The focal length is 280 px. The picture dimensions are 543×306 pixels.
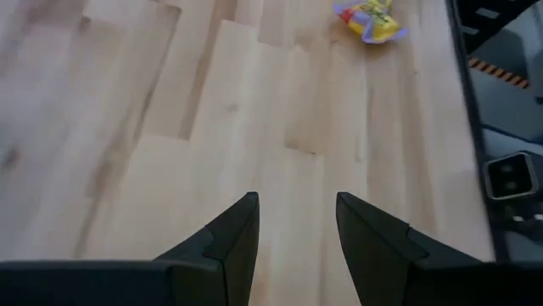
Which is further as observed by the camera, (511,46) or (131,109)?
(511,46)

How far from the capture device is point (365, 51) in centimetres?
34.1

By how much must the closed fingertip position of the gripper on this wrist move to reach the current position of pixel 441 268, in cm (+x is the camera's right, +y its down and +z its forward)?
(2.0, 0.1, -6.0)

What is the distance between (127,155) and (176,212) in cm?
6.5

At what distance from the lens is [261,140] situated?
10.45 inches

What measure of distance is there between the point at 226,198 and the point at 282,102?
11.6 cm

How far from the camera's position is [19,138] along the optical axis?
0.717 ft

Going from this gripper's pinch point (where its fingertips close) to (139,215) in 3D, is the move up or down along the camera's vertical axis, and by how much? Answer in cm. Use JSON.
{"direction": "down", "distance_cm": 2.9}

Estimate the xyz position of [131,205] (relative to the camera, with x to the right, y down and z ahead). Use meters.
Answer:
(-0.115, 0.040, 0.219)

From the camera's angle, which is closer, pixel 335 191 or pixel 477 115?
pixel 335 191

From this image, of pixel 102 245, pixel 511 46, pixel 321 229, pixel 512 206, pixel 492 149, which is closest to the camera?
pixel 102 245

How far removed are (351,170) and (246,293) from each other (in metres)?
0.21

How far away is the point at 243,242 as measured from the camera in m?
0.07

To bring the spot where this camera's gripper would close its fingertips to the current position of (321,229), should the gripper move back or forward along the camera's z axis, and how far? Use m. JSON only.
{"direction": "forward", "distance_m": 0.137}

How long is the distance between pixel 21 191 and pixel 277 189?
0.653 feet

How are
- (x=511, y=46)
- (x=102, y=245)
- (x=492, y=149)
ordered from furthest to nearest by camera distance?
(x=511, y=46), (x=492, y=149), (x=102, y=245)

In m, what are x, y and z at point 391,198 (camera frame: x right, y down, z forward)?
(0.117, 0.043, 0.273)

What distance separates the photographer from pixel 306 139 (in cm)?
27.6

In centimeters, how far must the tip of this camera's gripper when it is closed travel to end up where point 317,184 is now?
15.6

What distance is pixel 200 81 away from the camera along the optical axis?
274mm

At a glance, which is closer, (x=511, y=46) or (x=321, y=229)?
(x=321, y=229)

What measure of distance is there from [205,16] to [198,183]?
7.54 inches

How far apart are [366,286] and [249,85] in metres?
0.24

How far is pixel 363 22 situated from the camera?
329mm

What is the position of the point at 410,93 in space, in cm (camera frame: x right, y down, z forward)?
(16.5, -7.5, 33.1)

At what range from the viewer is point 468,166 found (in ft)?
1.02

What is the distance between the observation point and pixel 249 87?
0.932ft
